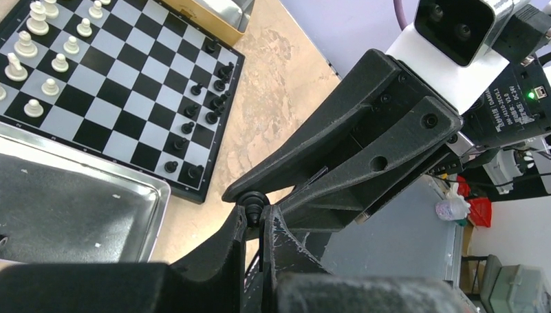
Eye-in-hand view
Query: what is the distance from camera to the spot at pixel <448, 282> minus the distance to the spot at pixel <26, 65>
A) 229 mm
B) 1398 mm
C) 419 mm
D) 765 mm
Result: C
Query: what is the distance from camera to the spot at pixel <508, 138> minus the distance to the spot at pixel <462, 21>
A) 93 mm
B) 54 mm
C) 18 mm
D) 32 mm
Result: B
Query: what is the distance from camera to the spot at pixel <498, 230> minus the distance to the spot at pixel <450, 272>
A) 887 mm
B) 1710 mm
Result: B
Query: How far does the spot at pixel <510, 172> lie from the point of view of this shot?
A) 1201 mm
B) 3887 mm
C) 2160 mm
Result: A
